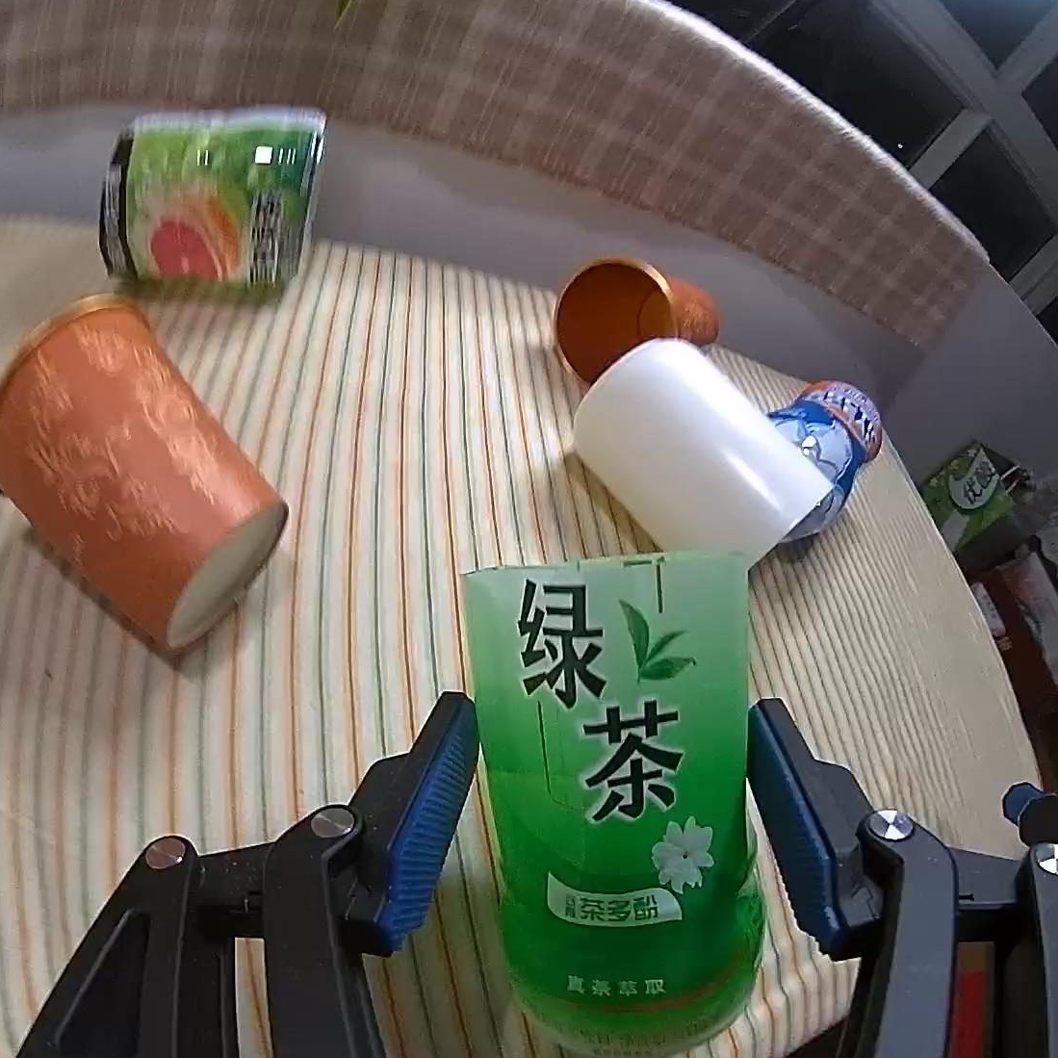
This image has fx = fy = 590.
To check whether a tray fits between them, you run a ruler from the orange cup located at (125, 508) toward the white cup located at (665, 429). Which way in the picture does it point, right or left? right
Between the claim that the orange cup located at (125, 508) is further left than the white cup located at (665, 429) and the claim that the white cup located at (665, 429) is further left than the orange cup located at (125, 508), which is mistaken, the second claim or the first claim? the second claim
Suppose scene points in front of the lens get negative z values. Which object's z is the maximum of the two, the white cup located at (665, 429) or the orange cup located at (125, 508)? the orange cup
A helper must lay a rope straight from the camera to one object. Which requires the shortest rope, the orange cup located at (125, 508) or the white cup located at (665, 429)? the orange cup
